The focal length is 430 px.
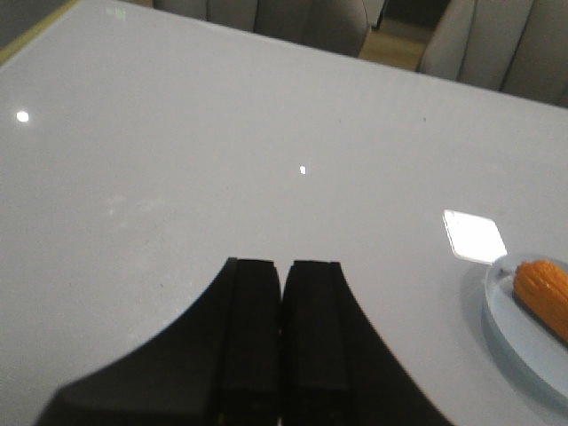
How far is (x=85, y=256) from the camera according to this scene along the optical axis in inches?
15.39

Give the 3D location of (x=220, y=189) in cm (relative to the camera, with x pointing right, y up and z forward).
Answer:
(-7.3, 0.4, 49.7)

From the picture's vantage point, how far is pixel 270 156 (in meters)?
0.567

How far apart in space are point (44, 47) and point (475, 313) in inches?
26.68

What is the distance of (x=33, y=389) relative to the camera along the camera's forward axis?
11.84 inches

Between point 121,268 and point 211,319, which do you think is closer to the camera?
point 211,319

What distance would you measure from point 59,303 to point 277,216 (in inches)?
8.92

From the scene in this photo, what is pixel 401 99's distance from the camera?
0.781m

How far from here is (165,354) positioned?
0.074 m

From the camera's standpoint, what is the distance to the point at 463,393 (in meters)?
0.369

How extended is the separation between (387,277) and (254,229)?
147mm

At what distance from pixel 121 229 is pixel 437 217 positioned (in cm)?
36.9

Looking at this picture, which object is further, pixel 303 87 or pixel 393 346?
pixel 303 87

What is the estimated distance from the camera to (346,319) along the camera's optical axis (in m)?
0.091

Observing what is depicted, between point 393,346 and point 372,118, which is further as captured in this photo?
point 372,118

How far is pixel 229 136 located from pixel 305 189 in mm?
133

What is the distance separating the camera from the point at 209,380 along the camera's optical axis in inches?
2.68

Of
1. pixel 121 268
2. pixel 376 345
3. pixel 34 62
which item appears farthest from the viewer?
pixel 34 62

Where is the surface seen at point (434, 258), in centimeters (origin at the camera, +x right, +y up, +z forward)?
(16.7, -7.3, 48.7)

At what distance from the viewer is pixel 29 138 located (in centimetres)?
49.3

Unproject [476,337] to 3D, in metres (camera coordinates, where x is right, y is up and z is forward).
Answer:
(0.182, -0.137, 0.417)

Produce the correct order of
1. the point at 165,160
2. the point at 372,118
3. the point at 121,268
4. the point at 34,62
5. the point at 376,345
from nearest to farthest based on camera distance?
the point at 376,345, the point at 121,268, the point at 165,160, the point at 34,62, the point at 372,118

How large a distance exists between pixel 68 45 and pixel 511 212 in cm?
68.9
